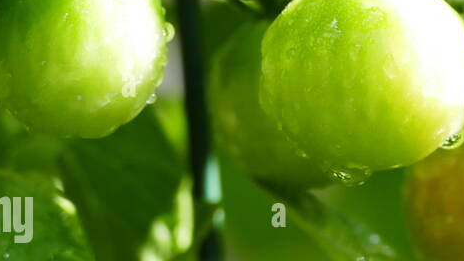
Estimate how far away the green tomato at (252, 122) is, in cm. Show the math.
Endpoints: (239, 26), (304, 190)
Actual size ≈ 2.4 cm
Size in the image = √((304 - 239)² + (190 - 26)²) = 176 px
Focal length ≈ 3610 px
Distance from the camera = focal length · actual size / size in the image = 3610 · 2.4 / 176 = 49.2 cm
